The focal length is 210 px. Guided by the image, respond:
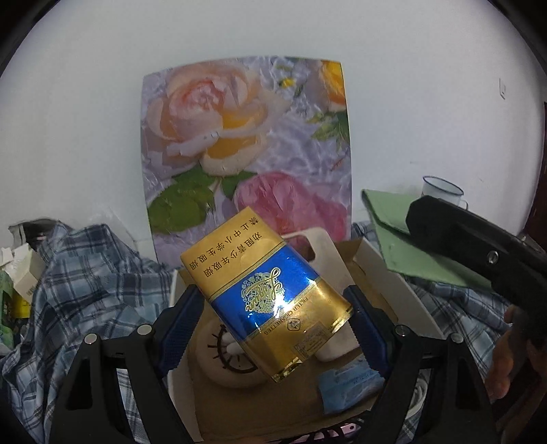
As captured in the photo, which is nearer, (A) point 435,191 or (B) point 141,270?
(B) point 141,270

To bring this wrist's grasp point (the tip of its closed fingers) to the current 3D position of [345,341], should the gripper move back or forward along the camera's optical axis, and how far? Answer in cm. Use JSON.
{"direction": "forward", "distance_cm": 4.4}

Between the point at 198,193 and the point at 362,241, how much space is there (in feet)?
0.745

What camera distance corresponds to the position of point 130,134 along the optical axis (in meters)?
0.260

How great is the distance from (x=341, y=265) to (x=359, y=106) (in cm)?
30.1

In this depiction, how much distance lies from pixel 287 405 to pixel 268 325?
0.115m

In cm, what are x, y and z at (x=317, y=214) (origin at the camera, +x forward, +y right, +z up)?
(29.3, 6.2, 2.3)

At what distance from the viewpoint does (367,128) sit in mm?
347

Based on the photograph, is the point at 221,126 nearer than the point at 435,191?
Yes

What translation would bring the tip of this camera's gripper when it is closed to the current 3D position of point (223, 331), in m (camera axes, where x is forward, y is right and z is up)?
(0.047, -0.047, -0.060)

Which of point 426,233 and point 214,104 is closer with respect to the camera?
point 426,233

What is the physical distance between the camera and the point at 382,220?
0.280ft

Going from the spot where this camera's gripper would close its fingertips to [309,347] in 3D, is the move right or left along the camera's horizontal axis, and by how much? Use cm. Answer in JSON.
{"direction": "right", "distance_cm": 1.7}

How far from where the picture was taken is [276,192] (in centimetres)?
27.8

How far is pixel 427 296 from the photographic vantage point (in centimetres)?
21.0

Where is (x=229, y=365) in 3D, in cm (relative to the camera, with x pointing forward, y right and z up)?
(15.1, -3.8, -11.6)

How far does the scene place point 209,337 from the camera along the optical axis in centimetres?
17.4

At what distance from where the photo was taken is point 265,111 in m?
0.247

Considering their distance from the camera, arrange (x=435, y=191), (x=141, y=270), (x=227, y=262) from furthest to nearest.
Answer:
(x=435, y=191), (x=141, y=270), (x=227, y=262)

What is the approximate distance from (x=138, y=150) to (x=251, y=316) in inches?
13.01

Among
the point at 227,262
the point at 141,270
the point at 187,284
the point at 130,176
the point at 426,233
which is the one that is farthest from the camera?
the point at 130,176

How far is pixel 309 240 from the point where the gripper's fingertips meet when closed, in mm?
119

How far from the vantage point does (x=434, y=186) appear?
32.7 cm

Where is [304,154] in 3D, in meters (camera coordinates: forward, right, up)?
(0.269, 0.041, 0.103)

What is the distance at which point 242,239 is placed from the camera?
0.371 ft

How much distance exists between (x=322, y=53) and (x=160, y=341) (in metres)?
0.417

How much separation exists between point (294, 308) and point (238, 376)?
0.345 ft
